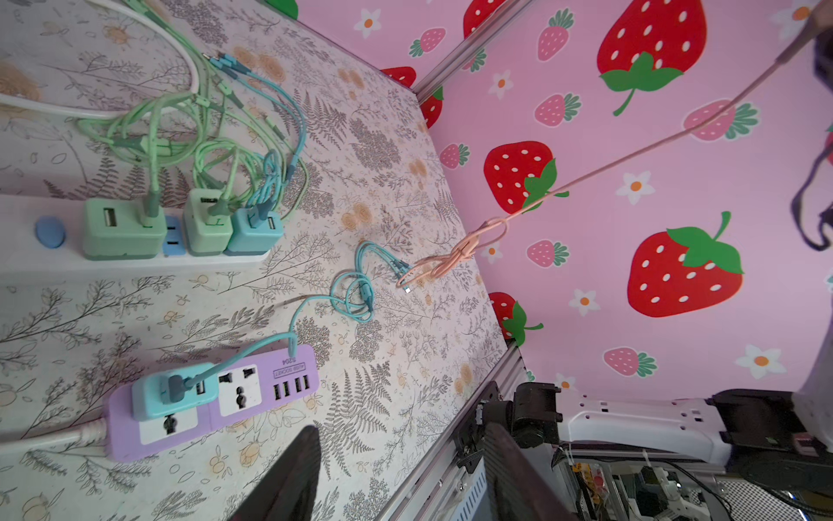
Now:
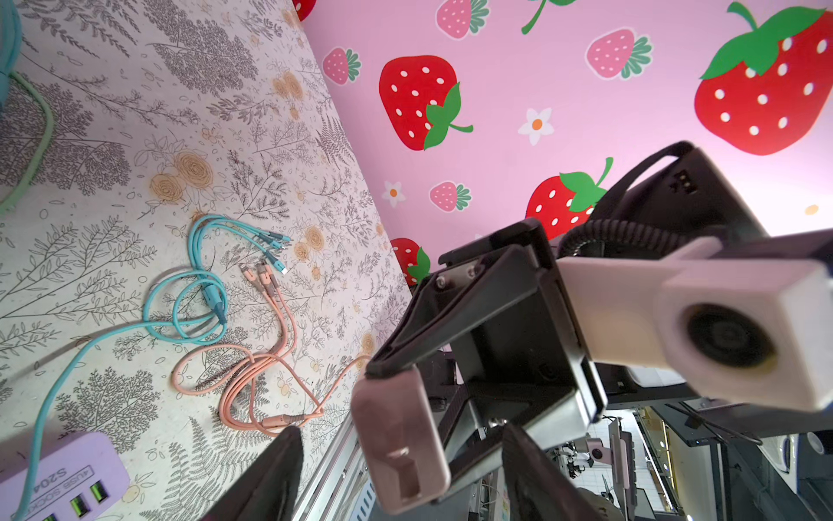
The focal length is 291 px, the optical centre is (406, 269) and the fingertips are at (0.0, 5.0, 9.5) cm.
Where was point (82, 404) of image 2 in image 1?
[298, 334]
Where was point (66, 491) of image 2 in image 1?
[294, 371]
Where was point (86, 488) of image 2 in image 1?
[301, 376]
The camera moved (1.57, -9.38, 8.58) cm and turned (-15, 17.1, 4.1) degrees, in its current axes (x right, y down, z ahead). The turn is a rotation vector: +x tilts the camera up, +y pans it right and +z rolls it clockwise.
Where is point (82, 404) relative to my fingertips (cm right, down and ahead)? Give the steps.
In image 1: (298, 334)
Lens distortion: small
Without the rotation = (298, 334) rotated by (15, -17.1, -4.1) degrees = (191, 273)
Disparity in y = 273 - 404 = -131 px
Pixels from centre = 273 - 269 = 4 px
Depth = (focal length × move down - pixels from centre × move ahead) / disparity = (291 × (-9.38) - 4 × 8.58) / (-131) = (-2729.58 - 34.32) / (-131) = -2763.9 / (-131) = 21.1 cm
Right of the camera ≈ -23.6 cm
Down from the camera ≈ 9.1 cm
Offset = (right, down, depth) - fingertips = (-23.6, 9.1, 21.1) - (0.0, 5.0, 9.5) = (-23.6, 4.1, 11.6) cm
Between the fingers? no
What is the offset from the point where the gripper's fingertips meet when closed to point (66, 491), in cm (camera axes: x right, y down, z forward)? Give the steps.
In image 1: (294, 371)
Lens distortion: small
Without the rotation = (294, 371) rotated by (15, -17.1, -4.1) degrees = (196, 312)
Disparity in y = 312 - 491 = -179 px
Pixels from centre = 312 - 269 = 43 px
Depth = (focal length × move down - pixels from centre × move ahead) / disparity = (291 × (-9.38) - 43 × 8.58) / (-179) = (-2729.58 - 368.94) / (-179) = -3098.52 / (-179) = 17.3 cm
Right of the camera ≈ -20.4 cm
Down from the camera ≈ 12.4 cm
Offset = (right, down, depth) - fingertips = (-20.4, 12.4, 17.3) - (0.0, 5.0, 9.5) = (-20.4, 7.4, 7.8) cm
Between the fingers? no
